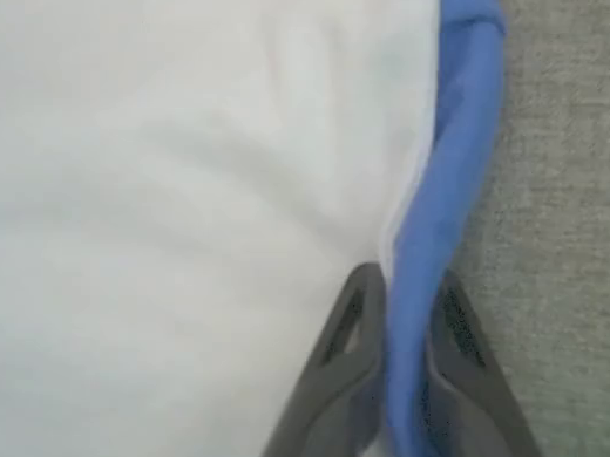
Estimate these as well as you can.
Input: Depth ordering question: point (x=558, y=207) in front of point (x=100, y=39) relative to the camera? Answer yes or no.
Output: Yes.
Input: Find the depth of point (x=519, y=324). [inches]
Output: 3.4in.
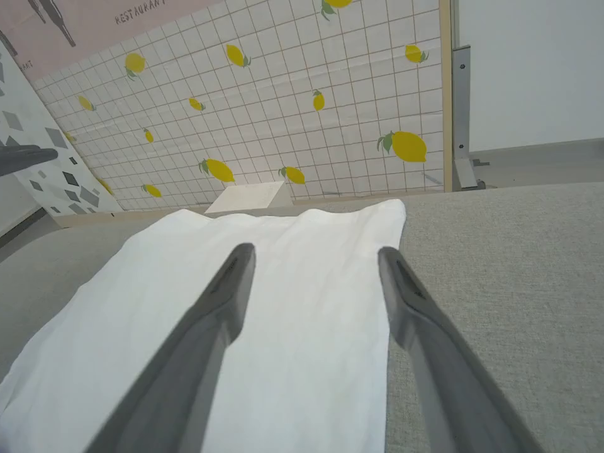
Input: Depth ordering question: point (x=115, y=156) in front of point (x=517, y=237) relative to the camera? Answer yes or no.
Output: No.
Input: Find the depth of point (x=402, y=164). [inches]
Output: 32.1in.
